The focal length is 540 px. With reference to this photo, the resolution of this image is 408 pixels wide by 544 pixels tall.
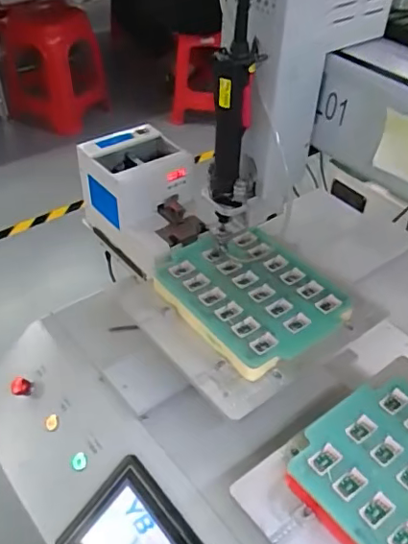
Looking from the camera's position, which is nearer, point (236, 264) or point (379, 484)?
point (379, 484)

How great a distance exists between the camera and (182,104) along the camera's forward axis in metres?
2.643

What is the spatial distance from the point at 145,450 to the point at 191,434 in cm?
5.7

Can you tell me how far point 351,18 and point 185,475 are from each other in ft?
1.739

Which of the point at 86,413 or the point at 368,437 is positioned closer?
the point at 368,437

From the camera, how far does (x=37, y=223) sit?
2.127m

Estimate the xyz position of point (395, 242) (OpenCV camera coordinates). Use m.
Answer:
(0.322, -0.050, 0.908)

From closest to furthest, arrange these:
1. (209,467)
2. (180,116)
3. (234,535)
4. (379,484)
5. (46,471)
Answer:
1. (379,484)
2. (234,535)
3. (209,467)
4. (46,471)
5. (180,116)

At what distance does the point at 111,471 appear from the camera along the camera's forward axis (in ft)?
2.095

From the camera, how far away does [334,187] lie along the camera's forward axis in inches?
48.78

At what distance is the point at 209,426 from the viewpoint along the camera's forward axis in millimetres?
646

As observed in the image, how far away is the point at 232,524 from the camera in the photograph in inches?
22.06

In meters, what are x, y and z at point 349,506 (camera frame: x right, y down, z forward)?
(0.133, 0.214, 0.481)

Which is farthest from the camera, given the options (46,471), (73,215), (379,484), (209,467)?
(73,215)

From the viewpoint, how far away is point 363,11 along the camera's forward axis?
0.586m

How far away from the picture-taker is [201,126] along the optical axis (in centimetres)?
269.0

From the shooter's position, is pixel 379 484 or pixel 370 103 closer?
pixel 379 484

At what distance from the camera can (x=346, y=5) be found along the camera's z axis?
1.863 ft

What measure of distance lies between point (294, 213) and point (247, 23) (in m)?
0.491

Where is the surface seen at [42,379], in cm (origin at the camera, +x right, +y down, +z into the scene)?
(-21.6, 14.5, 73.3)

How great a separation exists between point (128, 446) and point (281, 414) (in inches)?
7.55

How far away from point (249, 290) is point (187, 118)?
2.138 meters

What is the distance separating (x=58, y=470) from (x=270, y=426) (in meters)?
0.270
